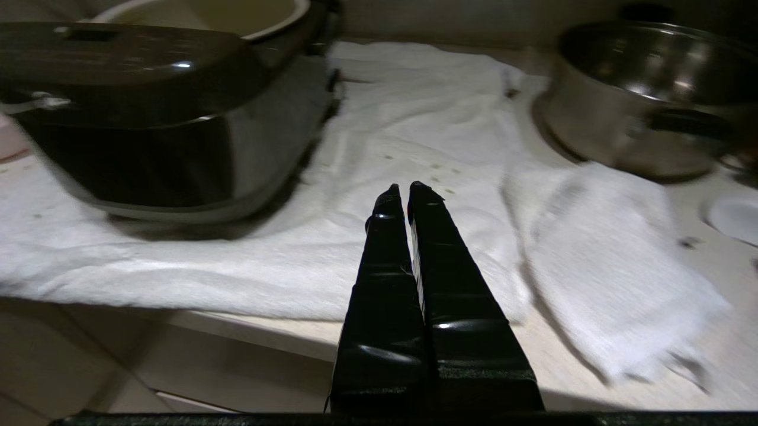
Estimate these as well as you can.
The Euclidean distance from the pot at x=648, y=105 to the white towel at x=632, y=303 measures 22.7 cm.
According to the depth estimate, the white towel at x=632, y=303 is 31.0 cm from the camera.
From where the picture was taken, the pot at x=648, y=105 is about 40.5 cm away.
